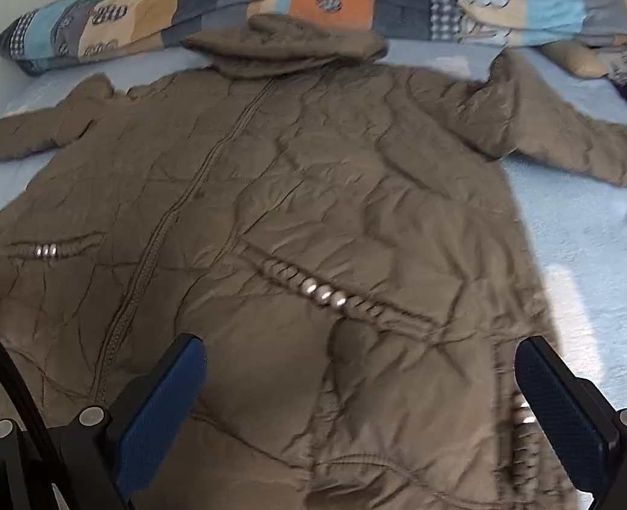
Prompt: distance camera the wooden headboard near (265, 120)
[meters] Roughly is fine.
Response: No wooden headboard in view.

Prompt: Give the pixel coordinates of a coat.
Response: (271, 248)

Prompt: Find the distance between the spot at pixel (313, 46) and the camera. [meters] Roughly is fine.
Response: ~0.43 metres.

